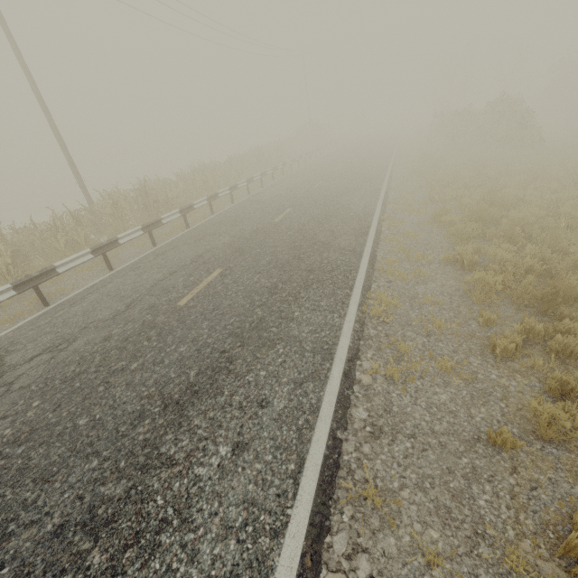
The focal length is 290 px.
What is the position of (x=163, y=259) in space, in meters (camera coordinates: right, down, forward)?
(-3.91, -0.91, 8.97)

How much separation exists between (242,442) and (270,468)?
461 mm

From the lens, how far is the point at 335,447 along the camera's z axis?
11.2ft

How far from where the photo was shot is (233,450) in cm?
338

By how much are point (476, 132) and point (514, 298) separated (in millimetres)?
24432

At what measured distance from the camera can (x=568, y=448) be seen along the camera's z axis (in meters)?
3.20

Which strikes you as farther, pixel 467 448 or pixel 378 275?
pixel 378 275

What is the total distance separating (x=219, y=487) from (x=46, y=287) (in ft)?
29.2

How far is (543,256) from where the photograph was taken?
6449 mm

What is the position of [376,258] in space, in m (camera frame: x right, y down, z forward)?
(2.34, -0.81, 7.77)

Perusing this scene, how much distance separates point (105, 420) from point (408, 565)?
381 centimetres

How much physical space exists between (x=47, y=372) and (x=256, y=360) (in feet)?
11.7

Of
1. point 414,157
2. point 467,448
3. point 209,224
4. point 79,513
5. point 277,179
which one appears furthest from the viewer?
point 414,157

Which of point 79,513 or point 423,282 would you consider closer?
point 79,513

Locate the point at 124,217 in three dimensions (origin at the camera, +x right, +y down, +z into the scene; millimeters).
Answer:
(-6554, -2855, 11492)

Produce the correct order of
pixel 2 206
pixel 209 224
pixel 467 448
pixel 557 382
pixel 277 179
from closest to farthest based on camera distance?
pixel 467 448 → pixel 557 382 → pixel 209 224 → pixel 277 179 → pixel 2 206

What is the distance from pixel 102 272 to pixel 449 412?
995 cm

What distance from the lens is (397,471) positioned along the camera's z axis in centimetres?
318

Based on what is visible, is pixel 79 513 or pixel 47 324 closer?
pixel 79 513

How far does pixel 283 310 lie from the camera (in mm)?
5773

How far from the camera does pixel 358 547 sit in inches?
104

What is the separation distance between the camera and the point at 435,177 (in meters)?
14.6

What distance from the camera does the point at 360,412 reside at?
12.6ft
